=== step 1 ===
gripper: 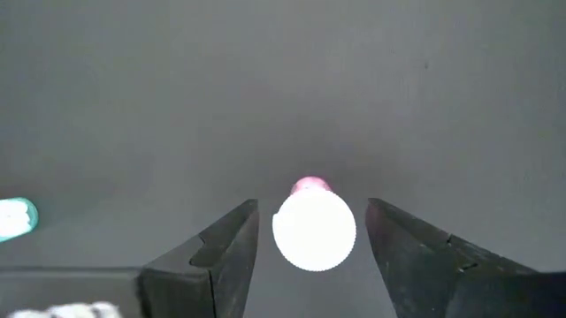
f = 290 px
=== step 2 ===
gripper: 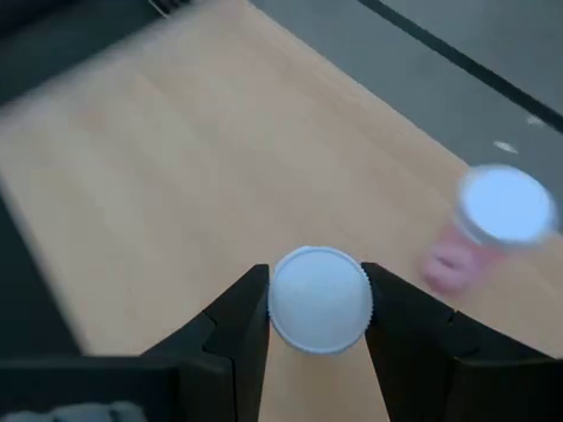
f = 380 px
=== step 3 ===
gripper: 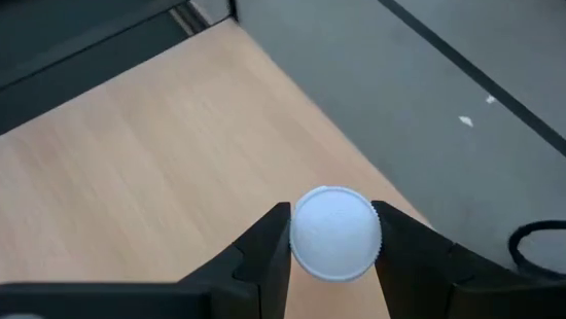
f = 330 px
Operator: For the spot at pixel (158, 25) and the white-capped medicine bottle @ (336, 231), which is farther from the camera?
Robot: the spot at pixel (158, 25)
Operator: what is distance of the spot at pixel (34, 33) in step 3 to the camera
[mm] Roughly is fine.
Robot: 420 millimeters
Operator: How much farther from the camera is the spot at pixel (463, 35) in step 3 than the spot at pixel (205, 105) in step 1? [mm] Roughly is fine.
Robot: 1425 millimeters
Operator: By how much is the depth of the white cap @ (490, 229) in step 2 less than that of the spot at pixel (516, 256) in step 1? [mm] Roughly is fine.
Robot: 35 millimeters
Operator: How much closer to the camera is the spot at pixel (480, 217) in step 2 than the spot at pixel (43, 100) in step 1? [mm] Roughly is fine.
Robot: 47 millimeters
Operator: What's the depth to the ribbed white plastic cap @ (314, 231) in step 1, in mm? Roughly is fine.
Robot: 94 millimeters
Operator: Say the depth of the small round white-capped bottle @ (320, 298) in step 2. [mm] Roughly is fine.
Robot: 92 millimeters
